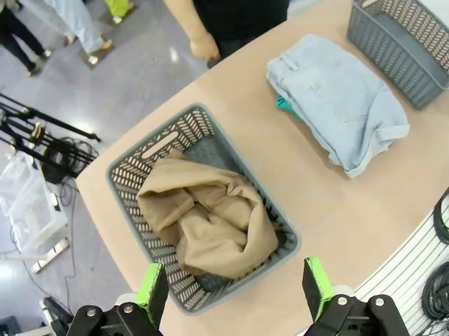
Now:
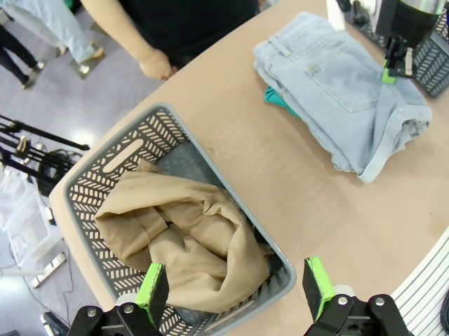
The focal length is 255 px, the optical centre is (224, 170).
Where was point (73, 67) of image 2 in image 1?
[81, 57]
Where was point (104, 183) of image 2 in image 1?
[140, 168]
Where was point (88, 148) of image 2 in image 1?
[96, 137]
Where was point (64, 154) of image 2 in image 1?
[70, 142]
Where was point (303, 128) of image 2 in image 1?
[307, 130]
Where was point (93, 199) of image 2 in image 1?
[129, 181]
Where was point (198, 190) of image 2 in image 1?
[224, 175]
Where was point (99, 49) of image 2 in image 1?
[108, 41]
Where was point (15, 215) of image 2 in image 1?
[18, 200]
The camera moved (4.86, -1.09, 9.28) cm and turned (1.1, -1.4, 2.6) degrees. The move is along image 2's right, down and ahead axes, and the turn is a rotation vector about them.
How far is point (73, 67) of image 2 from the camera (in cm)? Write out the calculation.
Match in image 1: (81, 57)
Lens distortion: too large to triangulate
Estimated depth ≈ 180.7 cm
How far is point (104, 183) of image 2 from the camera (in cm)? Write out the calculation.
Match in image 1: (140, 168)
Lens distortion: too large to triangulate
Estimated depth ≈ 40.8 cm
